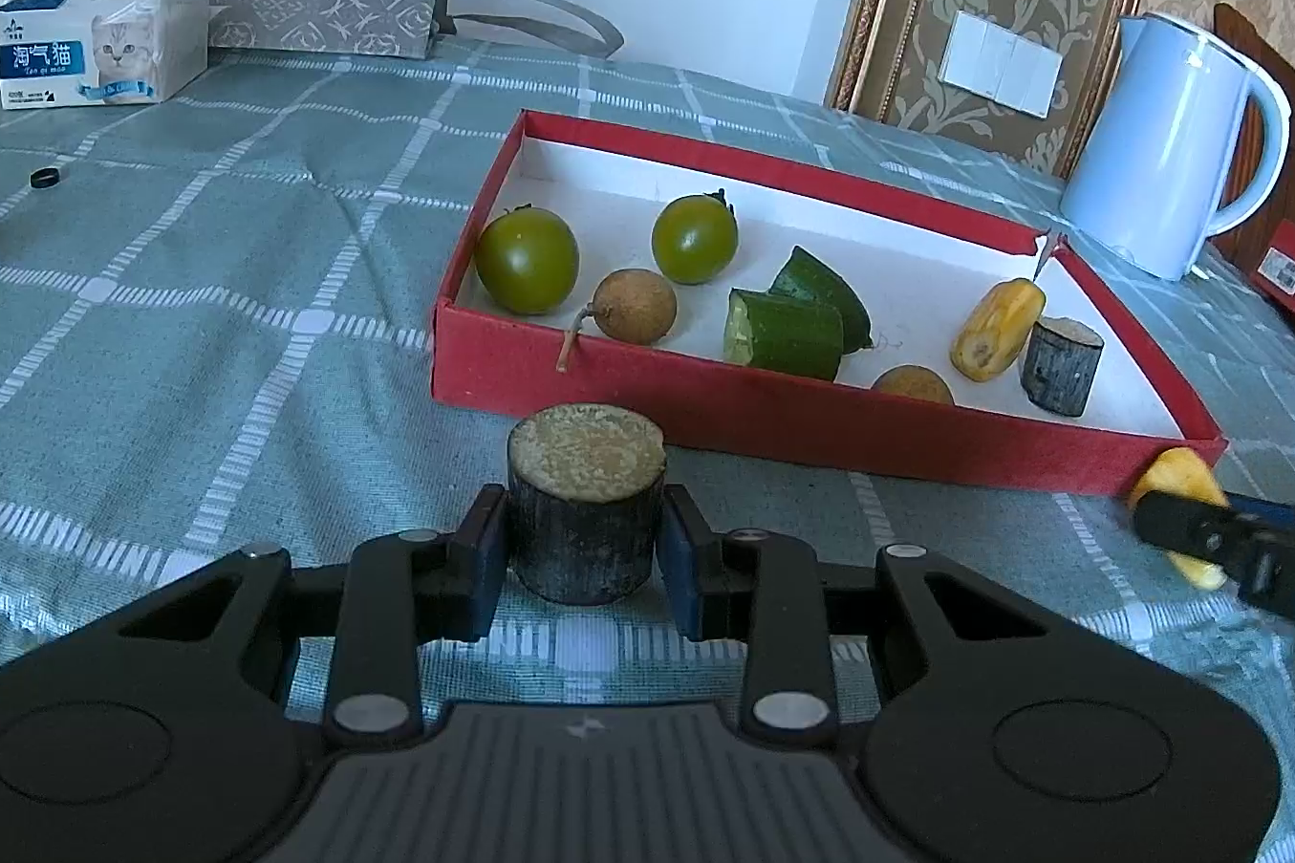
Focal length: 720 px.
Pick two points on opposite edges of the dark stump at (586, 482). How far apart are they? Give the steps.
Actual size ≈ 4.3 cm
Endpoints: (586, 405), (586, 606)
Apparent size = 606 - 405 = 201 px
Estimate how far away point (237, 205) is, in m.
0.279
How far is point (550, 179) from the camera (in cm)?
34.5
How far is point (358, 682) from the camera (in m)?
0.065
